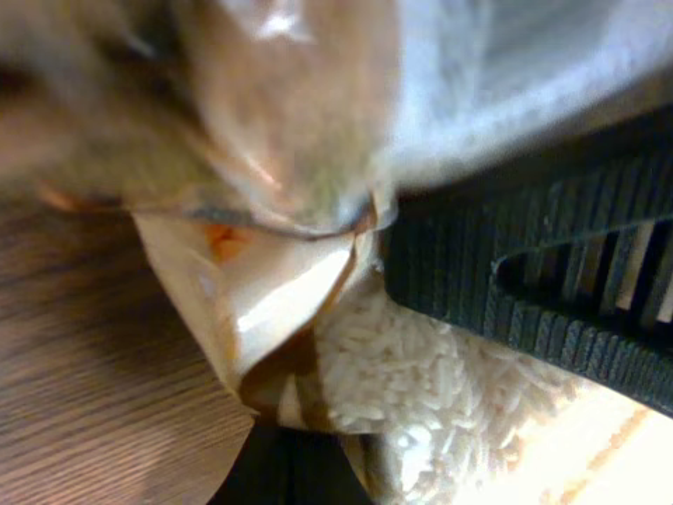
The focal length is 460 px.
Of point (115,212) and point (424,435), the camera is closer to point (115,212).
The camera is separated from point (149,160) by 6.0 centimeters.
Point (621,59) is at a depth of 6.6 centimeters.
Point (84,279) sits 6.8 centimeters from the camera.
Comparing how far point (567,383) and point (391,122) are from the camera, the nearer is point (391,122).
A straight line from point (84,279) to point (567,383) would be 9.4 centimeters long.
